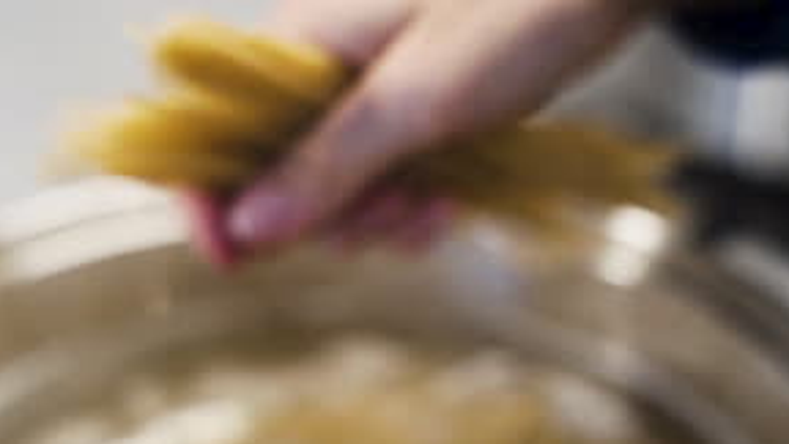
[request] How far away does the dry spaghetti bundle sit from the point where this was shot? Reply in plain English.
[reply] Roughly 26.8 inches from the viewpoint.
[request] What depth does the camera see the point at 552,371 at? Reply in plain English.
[reply] Close to 33.0 inches.
[request] How much distance separates the camera from the point at 461,387? Reply in plain English.
[reply] About 32.5 inches.
[request] Would you say the point at 330,127 sits under 16 inches away from the camera? True or false?
[reply] False
[request] What's the depth to the point at 760,431? Reply in plain English.
[reply] I'd say 30.9 inches.
